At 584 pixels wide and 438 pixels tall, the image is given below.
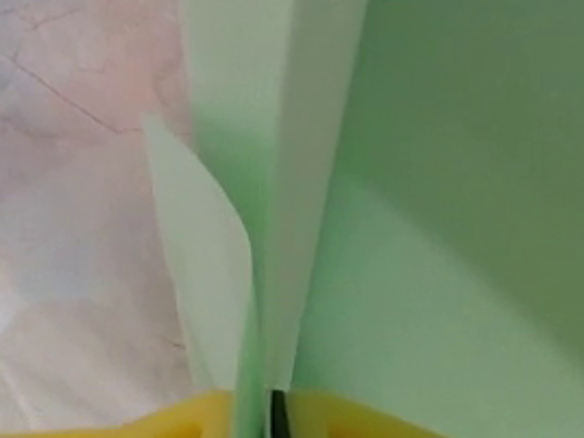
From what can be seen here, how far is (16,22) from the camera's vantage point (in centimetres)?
15.9

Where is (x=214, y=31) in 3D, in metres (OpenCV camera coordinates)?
(-0.011, -0.027, 0.123)

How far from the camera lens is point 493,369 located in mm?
121

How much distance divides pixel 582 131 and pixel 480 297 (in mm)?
29

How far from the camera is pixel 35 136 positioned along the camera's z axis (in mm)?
176

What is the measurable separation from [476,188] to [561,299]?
0.017m

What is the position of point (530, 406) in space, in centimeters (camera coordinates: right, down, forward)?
(3.2, 2.5, 12.0)

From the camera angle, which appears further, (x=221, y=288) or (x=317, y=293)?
(x=221, y=288)

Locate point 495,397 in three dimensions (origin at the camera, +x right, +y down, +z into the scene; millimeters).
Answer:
(28, 24, 123)

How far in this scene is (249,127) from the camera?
0.421 feet

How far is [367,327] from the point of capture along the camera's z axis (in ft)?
0.435

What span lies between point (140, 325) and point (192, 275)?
0.033 metres

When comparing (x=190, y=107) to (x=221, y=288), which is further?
(x=221, y=288)

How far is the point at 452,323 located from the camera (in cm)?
12.1

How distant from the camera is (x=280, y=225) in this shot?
0.135 m

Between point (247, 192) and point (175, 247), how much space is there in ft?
0.090

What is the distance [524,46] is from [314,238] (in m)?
0.048

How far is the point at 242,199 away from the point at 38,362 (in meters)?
0.125

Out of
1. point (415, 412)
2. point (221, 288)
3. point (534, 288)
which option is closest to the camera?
point (534, 288)

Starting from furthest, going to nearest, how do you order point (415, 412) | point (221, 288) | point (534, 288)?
point (221, 288)
point (415, 412)
point (534, 288)

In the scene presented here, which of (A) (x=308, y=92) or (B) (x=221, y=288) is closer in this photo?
(A) (x=308, y=92)

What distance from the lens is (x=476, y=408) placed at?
0.127m

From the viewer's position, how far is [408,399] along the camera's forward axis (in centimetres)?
13.5
